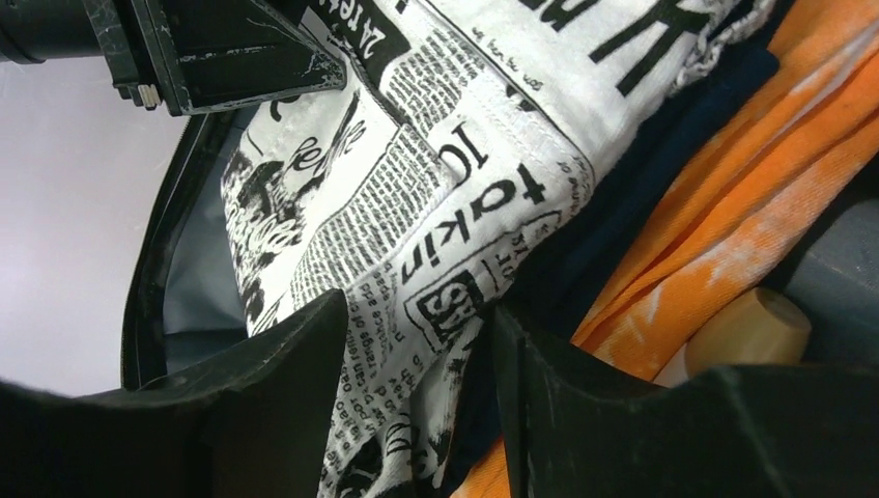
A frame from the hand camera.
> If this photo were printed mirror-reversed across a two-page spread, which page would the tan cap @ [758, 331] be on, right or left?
left
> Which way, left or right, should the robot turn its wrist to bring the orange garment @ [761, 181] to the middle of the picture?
right
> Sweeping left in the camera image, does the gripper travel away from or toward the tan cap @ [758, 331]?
away from
